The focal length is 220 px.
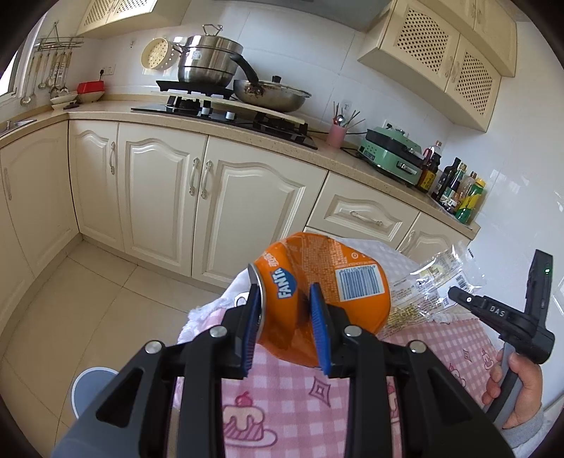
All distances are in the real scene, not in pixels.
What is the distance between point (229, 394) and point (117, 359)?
0.836m

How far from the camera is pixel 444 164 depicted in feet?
3.416

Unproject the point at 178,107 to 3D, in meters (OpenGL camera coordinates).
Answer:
(-0.446, 0.538, -0.720)

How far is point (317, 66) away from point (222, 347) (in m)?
1.267

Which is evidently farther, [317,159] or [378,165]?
[378,165]

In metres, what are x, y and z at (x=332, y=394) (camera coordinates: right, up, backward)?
(0.046, -0.152, -0.162)

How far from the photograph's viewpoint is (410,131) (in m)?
1.036

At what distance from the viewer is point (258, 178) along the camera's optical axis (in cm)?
69.4

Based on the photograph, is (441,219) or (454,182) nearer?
(441,219)

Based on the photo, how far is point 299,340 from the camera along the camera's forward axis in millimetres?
107

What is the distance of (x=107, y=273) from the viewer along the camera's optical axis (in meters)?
0.856

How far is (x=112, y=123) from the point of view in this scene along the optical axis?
0.562 meters

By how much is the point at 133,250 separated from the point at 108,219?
209mm

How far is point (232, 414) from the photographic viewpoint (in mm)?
126

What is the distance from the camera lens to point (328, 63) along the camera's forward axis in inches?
34.53

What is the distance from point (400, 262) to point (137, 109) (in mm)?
1022
